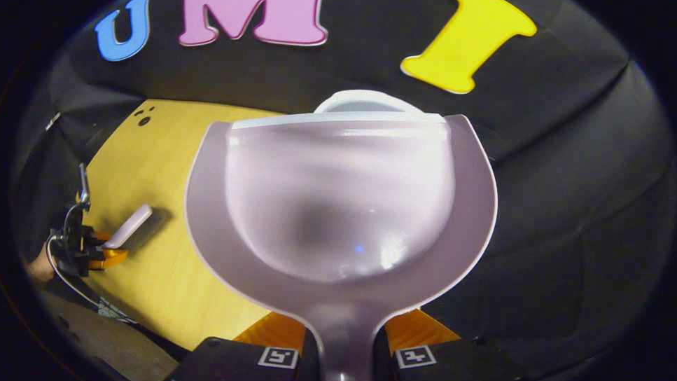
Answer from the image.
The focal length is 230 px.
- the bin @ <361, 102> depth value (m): 0.351
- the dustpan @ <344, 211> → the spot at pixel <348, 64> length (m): 0.346
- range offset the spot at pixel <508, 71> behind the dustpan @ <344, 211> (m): 0.089
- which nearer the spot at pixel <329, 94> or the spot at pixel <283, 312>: spot at pixel <283, 312>
